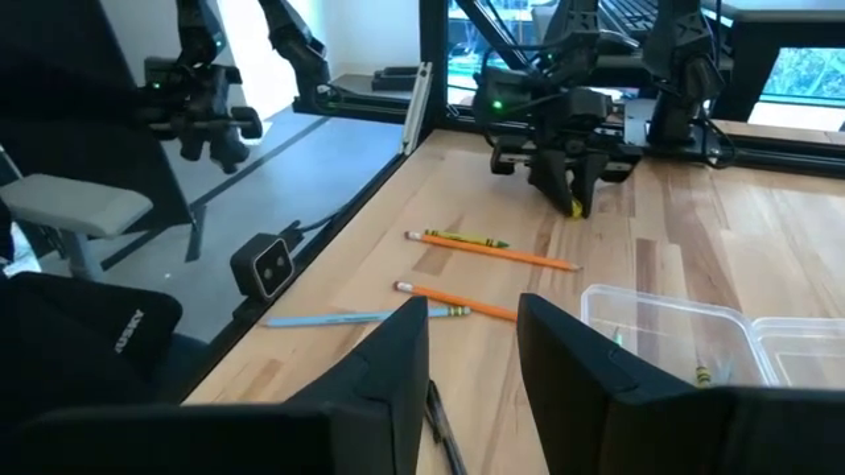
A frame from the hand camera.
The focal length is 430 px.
Prompt: Is the teal pencil seen at (x=338, y=318) found on the right side of the jaws from the camera's view? Reply YES or NO.
Response: NO.

Prompt: Which way to the yellow marker seen at (x=482, y=242) from the tool tip, left or right? Tell me briefly.
Response: In this image, the yellow marker seen at (x=482, y=242) sits on the gripper's right.

